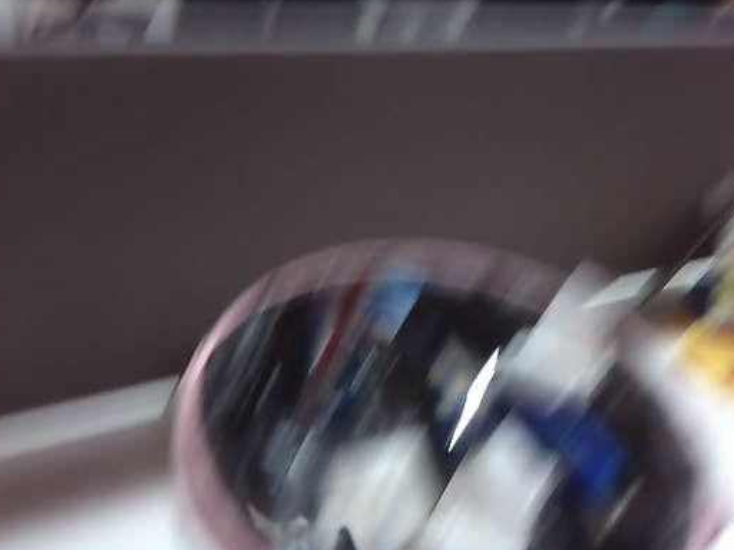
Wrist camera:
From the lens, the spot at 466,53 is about 590 mm away.
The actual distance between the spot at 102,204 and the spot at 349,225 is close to 222 mm.
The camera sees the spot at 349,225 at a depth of 638 mm.
